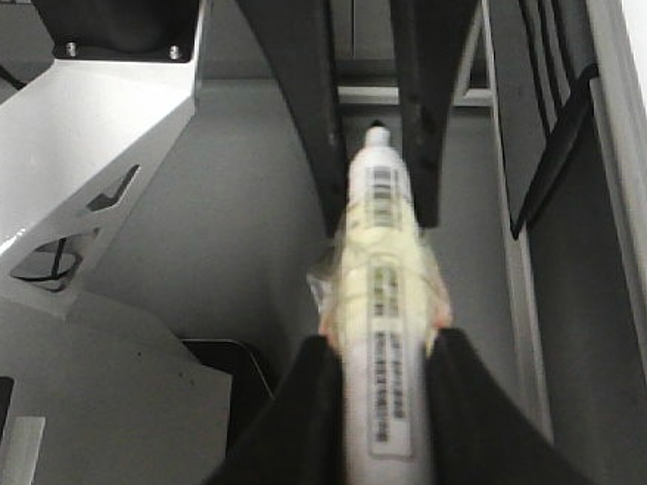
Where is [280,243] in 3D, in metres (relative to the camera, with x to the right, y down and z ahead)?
(-0.074, 0.002, 1.278)

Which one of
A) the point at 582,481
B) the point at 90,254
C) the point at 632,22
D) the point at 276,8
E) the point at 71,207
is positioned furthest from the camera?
the point at 90,254

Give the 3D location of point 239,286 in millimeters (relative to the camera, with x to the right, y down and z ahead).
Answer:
(-141, 74, 1249)

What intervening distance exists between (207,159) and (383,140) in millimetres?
1230

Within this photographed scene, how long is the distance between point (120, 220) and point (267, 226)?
0.715m

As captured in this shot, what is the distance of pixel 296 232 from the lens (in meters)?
1.286

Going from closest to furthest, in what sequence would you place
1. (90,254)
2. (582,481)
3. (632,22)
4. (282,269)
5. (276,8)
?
(582,481) < (276,8) < (632,22) < (90,254) < (282,269)

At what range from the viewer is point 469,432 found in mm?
84

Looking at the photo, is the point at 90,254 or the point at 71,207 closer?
the point at 71,207

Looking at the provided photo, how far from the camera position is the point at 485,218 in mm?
1257

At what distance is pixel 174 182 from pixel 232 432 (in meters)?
0.523

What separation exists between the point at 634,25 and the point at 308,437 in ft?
1.218

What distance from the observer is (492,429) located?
8.4cm

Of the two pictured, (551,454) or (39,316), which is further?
(39,316)

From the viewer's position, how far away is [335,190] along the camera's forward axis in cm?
15.9

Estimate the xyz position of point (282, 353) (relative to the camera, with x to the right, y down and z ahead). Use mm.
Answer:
(-66, 178, 1194)

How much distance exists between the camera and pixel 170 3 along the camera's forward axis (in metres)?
0.484

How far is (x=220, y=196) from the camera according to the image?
1.323 meters

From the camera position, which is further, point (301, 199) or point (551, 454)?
point (301, 199)

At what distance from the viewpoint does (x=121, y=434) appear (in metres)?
0.707

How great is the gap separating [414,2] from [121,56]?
15.93 inches

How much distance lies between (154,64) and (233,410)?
61.3cm

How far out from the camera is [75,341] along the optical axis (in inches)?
25.73
